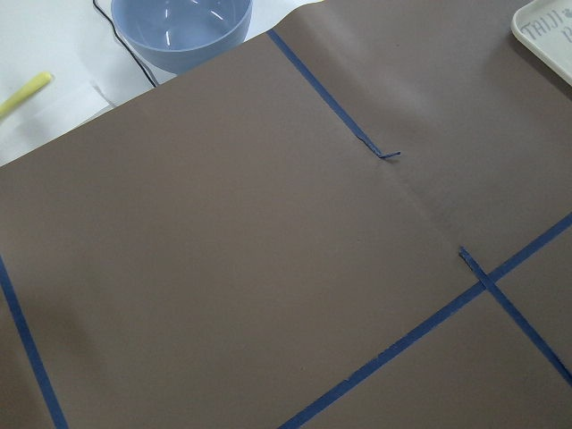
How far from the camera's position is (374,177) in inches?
17.79

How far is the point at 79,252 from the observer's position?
0.429 metres

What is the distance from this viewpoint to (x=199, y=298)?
0.407m

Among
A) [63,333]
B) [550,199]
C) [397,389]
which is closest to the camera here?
[397,389]

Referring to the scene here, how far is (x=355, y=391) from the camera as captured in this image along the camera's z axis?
14.61 inches

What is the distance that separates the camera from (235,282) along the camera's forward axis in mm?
412

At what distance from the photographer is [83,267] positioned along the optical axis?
1.385 ft

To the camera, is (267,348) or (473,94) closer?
(267,348)

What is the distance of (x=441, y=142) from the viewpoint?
0.466 m

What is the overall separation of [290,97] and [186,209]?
0.182 meters

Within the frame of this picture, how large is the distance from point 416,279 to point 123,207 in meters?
0.312

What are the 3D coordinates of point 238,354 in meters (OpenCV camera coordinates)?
(-0.045, 0.127, 0.386)

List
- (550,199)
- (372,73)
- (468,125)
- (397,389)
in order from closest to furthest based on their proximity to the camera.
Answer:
(397,389)
(550,199)
(468,125)
(372,73)

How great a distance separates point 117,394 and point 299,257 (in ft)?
0.687

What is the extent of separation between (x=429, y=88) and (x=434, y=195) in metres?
0.140

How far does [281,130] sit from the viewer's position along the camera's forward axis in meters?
0.478

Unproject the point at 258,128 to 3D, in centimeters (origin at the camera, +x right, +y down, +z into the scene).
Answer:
(-3.2, -10.3, 48.0)

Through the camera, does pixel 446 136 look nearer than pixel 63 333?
No

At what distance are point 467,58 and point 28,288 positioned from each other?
0.559 m

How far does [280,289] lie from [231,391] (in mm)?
102

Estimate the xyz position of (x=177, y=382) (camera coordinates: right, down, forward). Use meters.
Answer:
(-0.099, 0.150, 0.378)

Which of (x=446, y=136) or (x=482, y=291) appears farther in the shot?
(x=446, y=136)

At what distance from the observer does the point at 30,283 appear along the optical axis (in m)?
0.417
